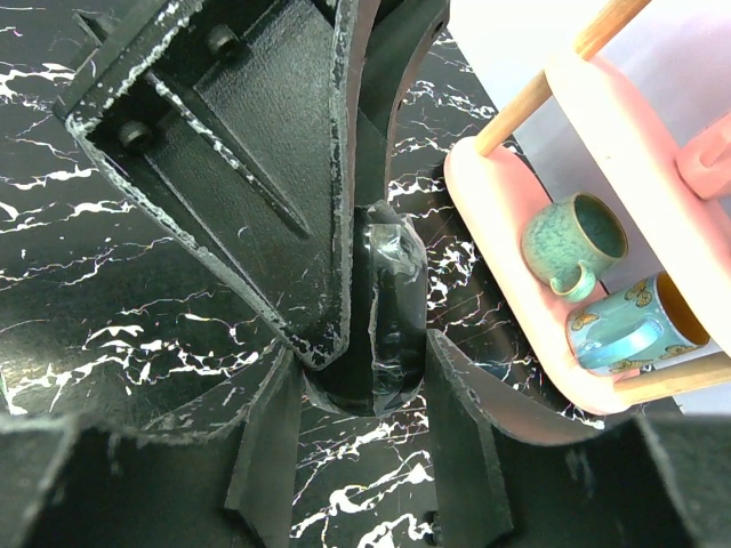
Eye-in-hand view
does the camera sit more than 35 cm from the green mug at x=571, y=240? Yes
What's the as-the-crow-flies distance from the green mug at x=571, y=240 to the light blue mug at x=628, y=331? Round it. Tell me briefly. Straight line: 11 cm.
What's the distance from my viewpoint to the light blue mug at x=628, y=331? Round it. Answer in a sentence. That's 45 cm.
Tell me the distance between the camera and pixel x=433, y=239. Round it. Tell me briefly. 53 cm.
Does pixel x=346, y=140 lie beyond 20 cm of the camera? No
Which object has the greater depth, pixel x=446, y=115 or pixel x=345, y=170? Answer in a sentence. My answer is pixel x=446, y=115.
